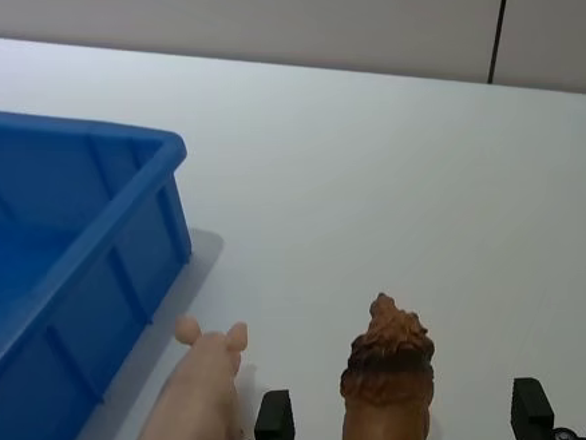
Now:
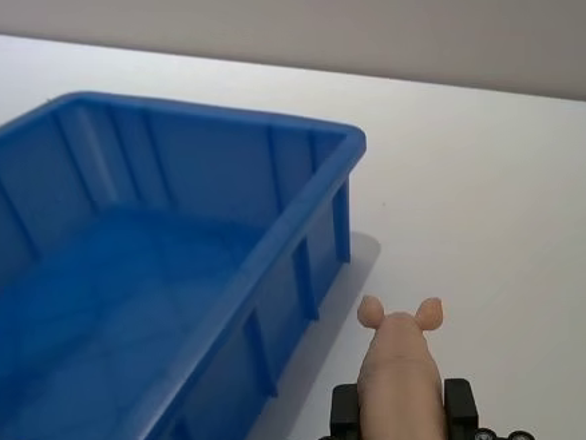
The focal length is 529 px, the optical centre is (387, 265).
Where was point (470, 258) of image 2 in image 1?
[310, 248]
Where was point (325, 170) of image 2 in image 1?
[137, 181]
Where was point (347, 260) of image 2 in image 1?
[185, 260]
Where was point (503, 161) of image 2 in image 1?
[355, 145]
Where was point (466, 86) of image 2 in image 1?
[330, 67]
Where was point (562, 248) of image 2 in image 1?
[399, 231]
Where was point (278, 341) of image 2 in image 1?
[100, 351]
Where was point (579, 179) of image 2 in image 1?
[425, 161]
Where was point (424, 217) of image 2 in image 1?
[271, 209]
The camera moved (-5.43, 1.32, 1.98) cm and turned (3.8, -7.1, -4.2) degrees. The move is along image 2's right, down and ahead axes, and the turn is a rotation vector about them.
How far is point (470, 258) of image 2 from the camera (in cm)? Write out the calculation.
Match in image 1: (310, 248)
Lens distortion: small
Without the rotation = (310, 248) rotated by (-3.8, 7.1, 4.2) degrees = (376, 280)
Parallax in x = 376 - 470 = -94 px
Pixels from centre = 376 - 387 = -11 px
Depth = (focal length * move right - pixels from centre * move ahead) / parallax = (529 * (-5.43) - (-11) * 1.98) / (-94) = (-2872.47 - (-21.78)) / (-94) = -2850.69 / (-94) = 30.3 cm
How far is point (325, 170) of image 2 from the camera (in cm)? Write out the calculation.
Match in image 1: (137, 181)
Lens distortion: small
Without the rotation = (137, 181) rotated by (-3.8, 7.1, 4.2) degrees = (220, 205)
Parallax in x = 220 - 325 = -105 px
Pixels from centre = 220 - 387 = -167 px
Depth = (focal length * move right - pixels from centre * move ahead) / parallax = (529 * (-5.43) - (-167) * 1.98) / (-105) = (-2872.47 - (-330.66)) / (-105) = -2541.81 / (-105) = 24.2 cm
